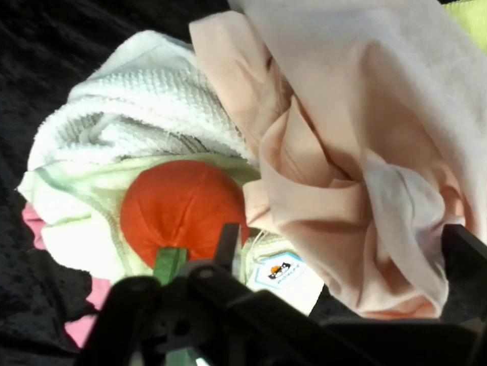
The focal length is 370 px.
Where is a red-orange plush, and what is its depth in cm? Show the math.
Pixel: (182, 200)
Edges: (120, 221), (243, 201)
Apparent span = √((243 − 120)² + (221 − 201)²) = 125 px
Physical span ≈ 7.5 cm
Depth = focal length × physical span / apparent span = 370 × 7.5 / 125 = 22.2 cm
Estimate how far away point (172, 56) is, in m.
0.216
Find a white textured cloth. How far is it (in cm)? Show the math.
Pixel: (144, 104)
Edges: (132, 36), (139, 156)
Apparent span = √((139 − 132)² + (156 − 36)²) = 120 px
Physical span ≈ 7.0 cm
Depth = focal length × physical span / apparent span = 370 × 7.0 / 120 = 21.6 cm
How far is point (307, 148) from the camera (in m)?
0.186
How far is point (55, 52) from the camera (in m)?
0.282
